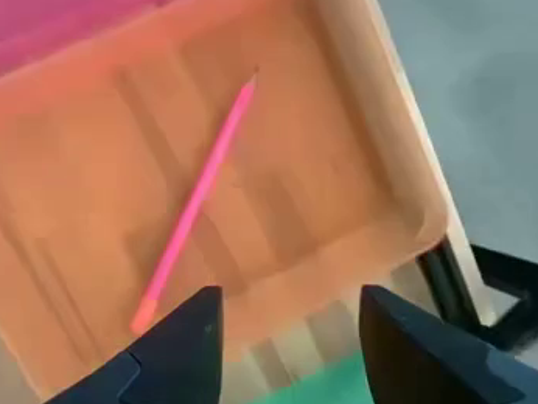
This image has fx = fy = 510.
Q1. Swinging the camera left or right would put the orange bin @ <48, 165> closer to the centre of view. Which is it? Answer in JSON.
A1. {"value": "left"}

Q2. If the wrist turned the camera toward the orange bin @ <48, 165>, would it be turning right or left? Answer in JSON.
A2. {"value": "left"}

